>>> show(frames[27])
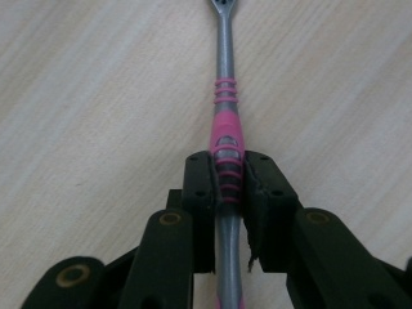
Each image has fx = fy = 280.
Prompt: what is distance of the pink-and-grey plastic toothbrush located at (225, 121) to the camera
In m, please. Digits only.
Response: 0.096

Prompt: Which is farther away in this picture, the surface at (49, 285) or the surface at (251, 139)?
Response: surface at (251, 139)

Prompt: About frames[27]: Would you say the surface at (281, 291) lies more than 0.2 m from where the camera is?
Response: no

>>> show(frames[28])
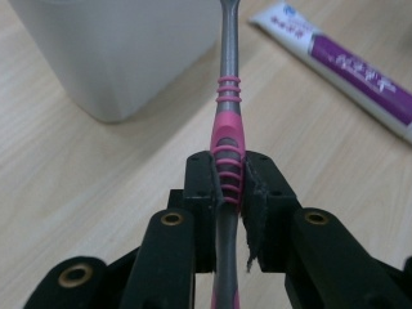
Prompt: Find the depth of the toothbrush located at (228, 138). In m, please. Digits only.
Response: 0.098

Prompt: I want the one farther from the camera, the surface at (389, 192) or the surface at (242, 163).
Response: surface at (389, 192)

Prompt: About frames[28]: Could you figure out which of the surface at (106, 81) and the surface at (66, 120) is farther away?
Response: surface at (66, 120)

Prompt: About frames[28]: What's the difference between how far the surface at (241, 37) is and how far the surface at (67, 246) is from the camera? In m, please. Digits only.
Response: 0.101

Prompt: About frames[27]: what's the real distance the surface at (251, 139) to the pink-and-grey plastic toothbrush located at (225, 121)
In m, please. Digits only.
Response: 0.020

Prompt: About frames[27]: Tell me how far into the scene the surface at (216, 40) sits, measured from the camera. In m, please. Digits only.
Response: 0.109

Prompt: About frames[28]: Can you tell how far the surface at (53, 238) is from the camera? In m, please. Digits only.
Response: 0.182

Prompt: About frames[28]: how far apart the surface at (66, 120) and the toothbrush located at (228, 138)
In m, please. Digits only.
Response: 0.174

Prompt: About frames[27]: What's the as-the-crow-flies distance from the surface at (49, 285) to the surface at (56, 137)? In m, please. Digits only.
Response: 0.072

